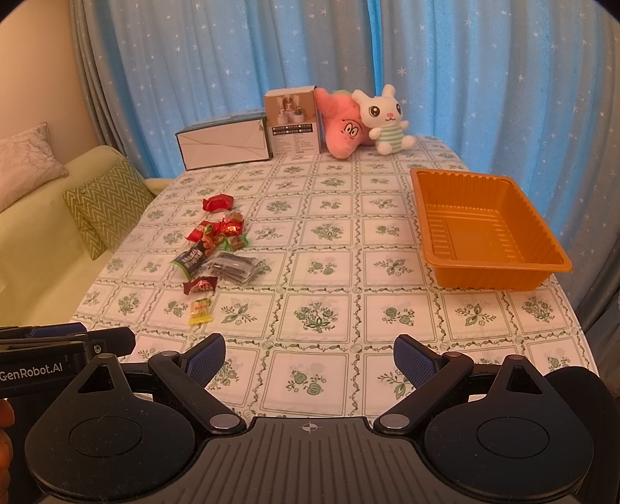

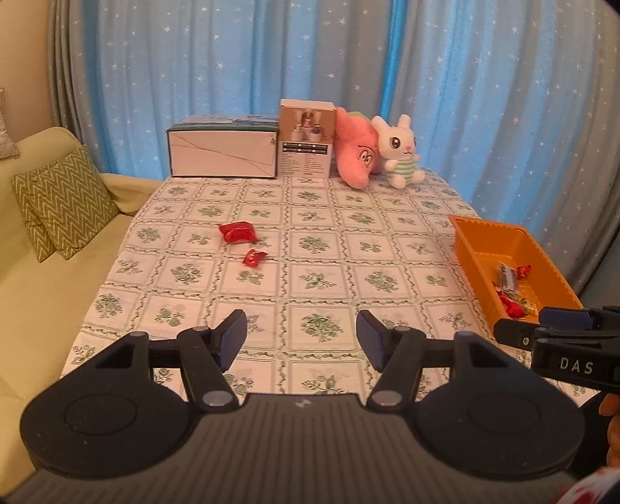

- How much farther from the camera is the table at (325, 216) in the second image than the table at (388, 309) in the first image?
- 23.2 cm
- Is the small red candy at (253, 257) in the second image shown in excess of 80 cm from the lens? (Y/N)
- N
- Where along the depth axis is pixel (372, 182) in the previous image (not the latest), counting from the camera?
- around 59.2 cm
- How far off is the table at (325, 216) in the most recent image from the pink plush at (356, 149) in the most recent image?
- around 24.0 cm
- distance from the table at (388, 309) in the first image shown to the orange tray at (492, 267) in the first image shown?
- around 13.9 cm
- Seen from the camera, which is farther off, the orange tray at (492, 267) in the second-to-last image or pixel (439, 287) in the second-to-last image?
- pixel (439, 287) in the second-to-last image
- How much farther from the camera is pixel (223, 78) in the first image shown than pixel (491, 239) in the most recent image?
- 42.5 cm
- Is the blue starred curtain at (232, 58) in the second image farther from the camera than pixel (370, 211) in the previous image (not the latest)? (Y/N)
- Y
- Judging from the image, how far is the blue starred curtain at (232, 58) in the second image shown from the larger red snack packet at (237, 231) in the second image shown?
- around 72.9 cm
